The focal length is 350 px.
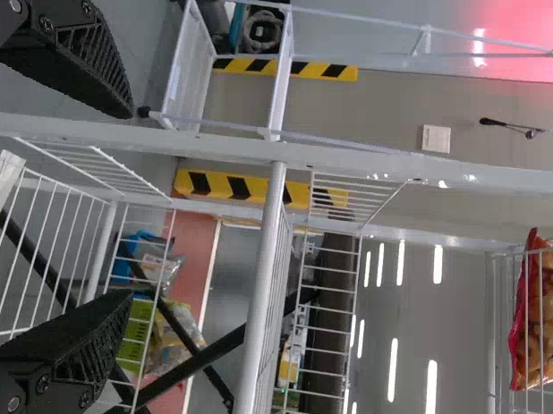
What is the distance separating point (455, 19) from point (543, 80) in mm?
501

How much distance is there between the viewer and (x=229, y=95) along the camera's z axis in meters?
1.72

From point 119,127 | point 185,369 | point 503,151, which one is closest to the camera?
point 119,127

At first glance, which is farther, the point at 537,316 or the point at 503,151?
the point at 503,151

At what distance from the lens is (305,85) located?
1.69 m

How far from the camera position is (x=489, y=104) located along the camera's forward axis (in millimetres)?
1580

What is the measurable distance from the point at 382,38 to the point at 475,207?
36.10 inches

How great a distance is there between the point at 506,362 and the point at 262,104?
1471 mm

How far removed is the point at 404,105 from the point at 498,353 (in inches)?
54.23

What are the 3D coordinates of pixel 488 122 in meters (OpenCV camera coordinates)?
(0.935, -0.372, 1.547)

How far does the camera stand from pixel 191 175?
5.413 feet

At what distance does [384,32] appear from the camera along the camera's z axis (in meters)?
1.71

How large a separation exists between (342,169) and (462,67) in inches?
68.28

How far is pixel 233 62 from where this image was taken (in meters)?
1.76

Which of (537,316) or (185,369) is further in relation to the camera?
(185,369)

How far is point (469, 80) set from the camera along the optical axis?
1622 millimetres

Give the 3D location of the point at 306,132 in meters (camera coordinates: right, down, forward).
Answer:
(0.138, -0.344, 1.626)

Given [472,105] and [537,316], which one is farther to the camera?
[472,105]

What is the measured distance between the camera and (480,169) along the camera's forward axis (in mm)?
235

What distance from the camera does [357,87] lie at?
1.66m

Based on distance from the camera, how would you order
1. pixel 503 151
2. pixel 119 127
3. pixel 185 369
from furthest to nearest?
pixel 503 151, pixel 185 369, pixel 119 127

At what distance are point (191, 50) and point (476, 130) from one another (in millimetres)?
1312

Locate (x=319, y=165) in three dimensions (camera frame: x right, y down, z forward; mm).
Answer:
(29, -29, 244)
